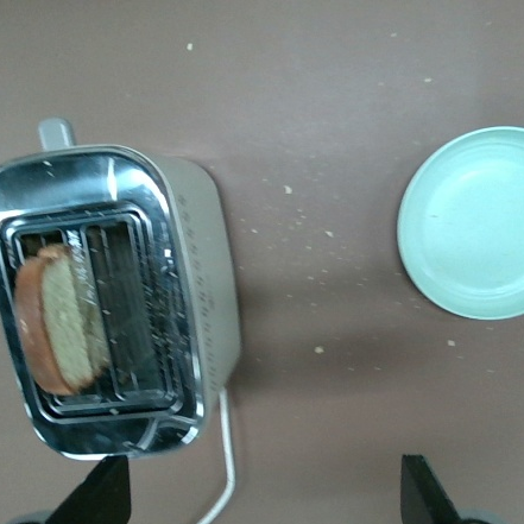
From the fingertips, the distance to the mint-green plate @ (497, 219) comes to 420 millimetres.
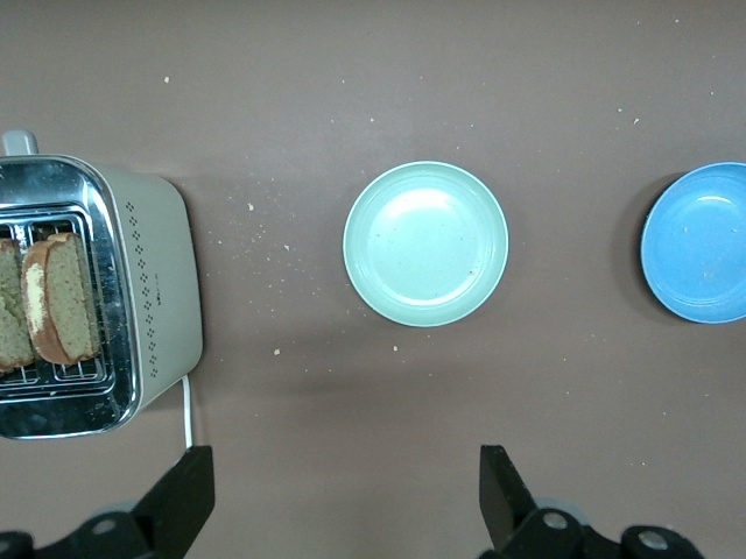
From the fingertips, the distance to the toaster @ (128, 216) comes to 344 millimetres.
